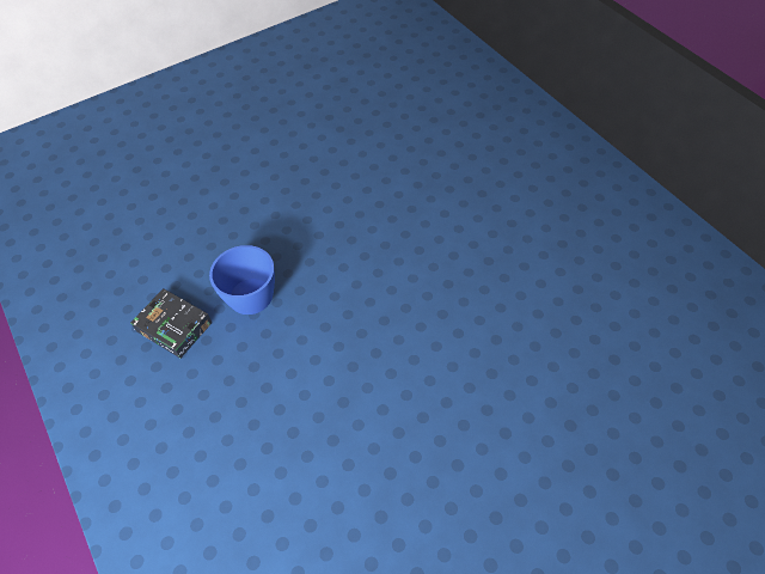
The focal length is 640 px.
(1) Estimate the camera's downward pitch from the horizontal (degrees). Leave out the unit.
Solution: 56
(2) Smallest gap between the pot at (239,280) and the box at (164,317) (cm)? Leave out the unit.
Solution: 3.2
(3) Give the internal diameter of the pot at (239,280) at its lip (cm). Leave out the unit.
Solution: 9.2
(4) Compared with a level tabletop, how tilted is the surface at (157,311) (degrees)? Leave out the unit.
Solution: 0
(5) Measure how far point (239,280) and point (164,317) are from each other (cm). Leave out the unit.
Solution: 13.6
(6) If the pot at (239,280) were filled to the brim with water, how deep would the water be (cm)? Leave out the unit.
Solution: 6.9
